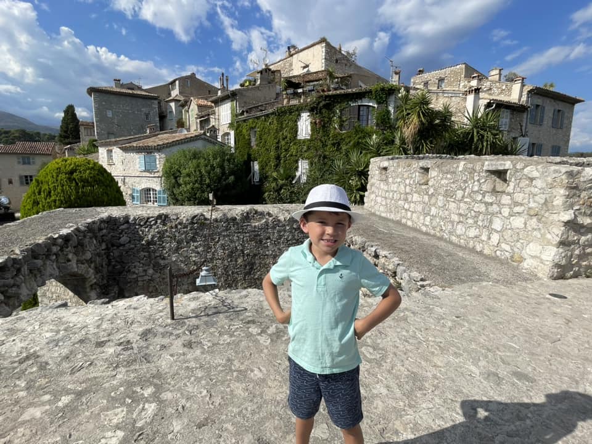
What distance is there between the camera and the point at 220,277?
35.1 feet

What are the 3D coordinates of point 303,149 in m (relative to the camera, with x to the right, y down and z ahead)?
(0.53, -4.94, 19.91)

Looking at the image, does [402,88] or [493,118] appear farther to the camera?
[402,88]

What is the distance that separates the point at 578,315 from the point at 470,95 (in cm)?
1942

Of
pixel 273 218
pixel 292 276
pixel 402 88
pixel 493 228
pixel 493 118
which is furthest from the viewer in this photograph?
pixel 402 88

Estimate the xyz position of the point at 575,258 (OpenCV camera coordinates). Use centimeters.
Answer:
(414, 54, 434)

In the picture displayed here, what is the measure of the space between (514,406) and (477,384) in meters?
0.26

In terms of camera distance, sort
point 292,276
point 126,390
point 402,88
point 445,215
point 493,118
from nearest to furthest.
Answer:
1. point 292,276
2. point 126,390
3. point 445,215
4. point 493,118
5. point 402,88

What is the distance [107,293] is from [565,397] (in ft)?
34.6

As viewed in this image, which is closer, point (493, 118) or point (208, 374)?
point (208, 374)

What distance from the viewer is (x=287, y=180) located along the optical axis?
20.8 m

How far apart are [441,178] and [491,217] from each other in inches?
70.2

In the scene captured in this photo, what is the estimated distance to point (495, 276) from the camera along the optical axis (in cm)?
447

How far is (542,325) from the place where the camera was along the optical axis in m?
3.20

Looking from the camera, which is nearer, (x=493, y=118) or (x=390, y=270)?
(x=390, y=270)

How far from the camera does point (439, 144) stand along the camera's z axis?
13.0m

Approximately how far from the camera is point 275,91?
2772 cm

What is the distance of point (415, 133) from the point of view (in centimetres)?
1255

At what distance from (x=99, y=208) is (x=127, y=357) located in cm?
967

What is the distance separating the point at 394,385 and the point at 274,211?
8.88 metres

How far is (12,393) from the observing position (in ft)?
7.56

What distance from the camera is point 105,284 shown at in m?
9.04

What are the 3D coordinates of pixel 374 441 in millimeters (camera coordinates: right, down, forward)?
(513, 1444, 1920)
